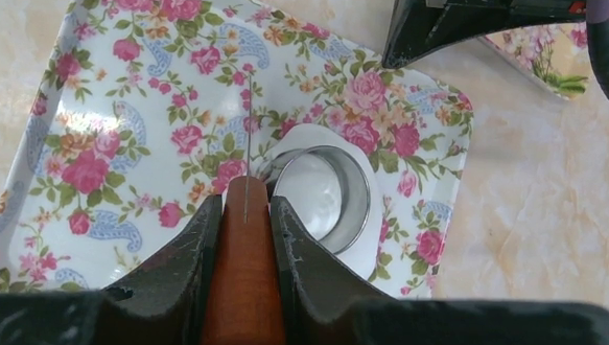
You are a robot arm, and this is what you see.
1. What's the depth of the spot at 193,144 in this frame?
[A] 0.151 metres
[B] 0.287 metres
B
2. What's the depth of the spot at 274,147 in this frame?
[A] 0.072 metres
[B] 0.309 metres
[C] 0.035 metres
[D] 0.149 metres
B
3. What's the depth of the spot at 585,236 in this frame?
[A] 1.509 metres
[B] 2.785 metres
[C] 0.817 metres
[D] 0.443 metres
D
4. What's the depth of the spot at 421,225 in this frame?
[A] 0.204 metres
[B] 0.364 metres
B
5. What's the depth of the spot at 563,173 in this frame?
[A] 0.088 metres
[B] 0.149 metres
[C] 0.429 metres
[D] 0.252 metres
C
6. What's the depth of the spot at 462,88 in this frame?
[A] 0.190 metres
[B] 0.378 metres
B
7. So how far away from us is the spot at 248,321 in this picture?
[A] 0.078 metres
[B] 0.025 metres
[C] 0.044 metres
A
8. Measure the straight-line distance from the spot at 563,173 to the spot at 248,321.
[A] 0.216 metres
[B] 0.056 metres
[C] 0.110 metres
[D] 0.426 metres
D
